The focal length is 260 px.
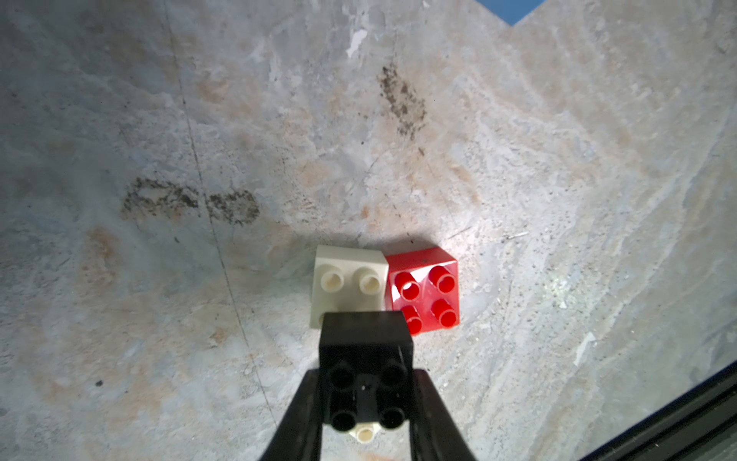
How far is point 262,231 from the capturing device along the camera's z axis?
0.12 meters

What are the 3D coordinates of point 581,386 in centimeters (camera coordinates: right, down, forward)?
(13.7, 8.9, 16.2)

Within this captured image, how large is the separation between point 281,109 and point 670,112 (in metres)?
0.18

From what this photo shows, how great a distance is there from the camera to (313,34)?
0.348 ft

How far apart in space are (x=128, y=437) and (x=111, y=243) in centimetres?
10.3

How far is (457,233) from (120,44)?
0.16 m

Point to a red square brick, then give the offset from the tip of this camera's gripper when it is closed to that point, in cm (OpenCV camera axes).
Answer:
[424,291], offset (2.7, -2.6, 2.2)

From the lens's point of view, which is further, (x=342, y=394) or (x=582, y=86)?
(x=582, y=86)

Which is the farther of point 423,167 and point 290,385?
point 290,385

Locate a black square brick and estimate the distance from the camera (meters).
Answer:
(364,351), 0.084 meters

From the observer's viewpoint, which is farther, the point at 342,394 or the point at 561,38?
the point at 561,38

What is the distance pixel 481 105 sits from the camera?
0.387ft

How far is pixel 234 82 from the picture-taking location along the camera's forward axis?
0.11 m

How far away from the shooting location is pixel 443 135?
12.0 centimetres

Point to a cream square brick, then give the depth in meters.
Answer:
[346, 279], 0.110 meters

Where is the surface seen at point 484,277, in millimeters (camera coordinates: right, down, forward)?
(65, 22, 139)

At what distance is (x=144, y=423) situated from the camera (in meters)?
0.14

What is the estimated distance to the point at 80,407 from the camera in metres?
0.13

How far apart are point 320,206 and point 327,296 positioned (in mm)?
39

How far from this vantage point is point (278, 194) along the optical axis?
0.12 metres
